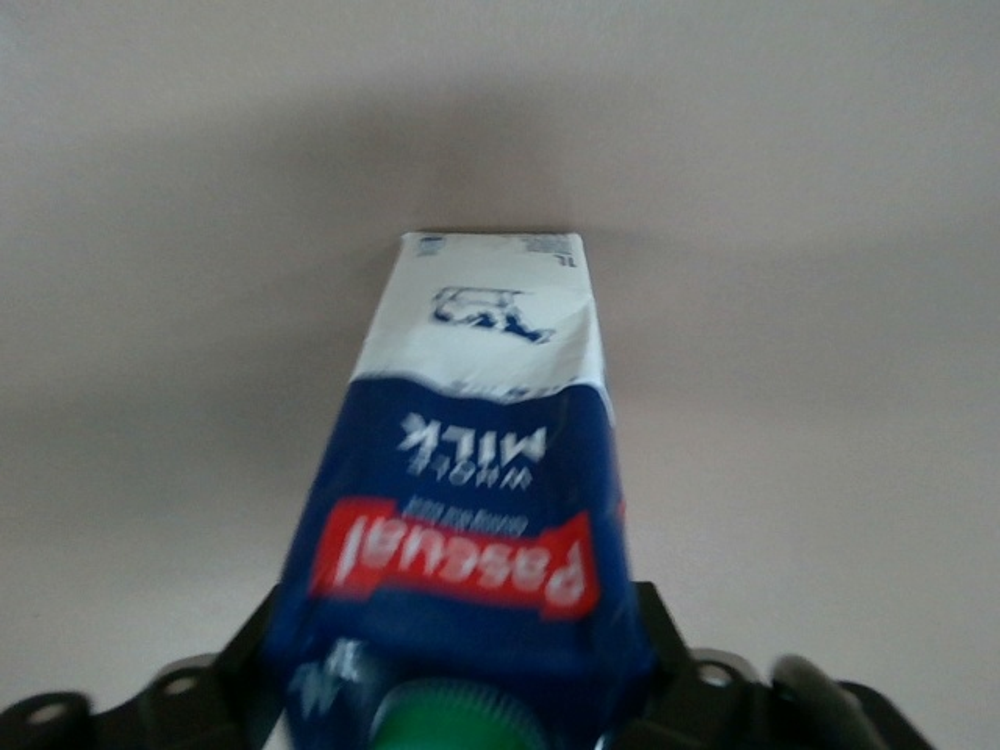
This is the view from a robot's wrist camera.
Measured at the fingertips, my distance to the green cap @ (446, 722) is 65 mm.
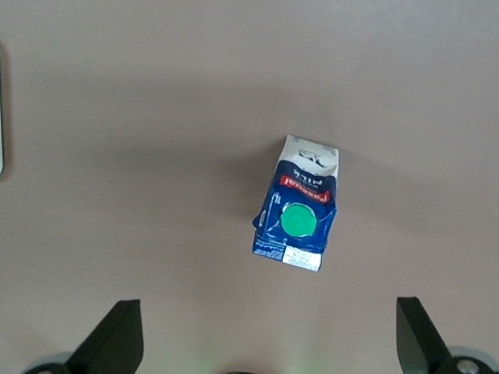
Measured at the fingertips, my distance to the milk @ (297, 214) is 255 mm.
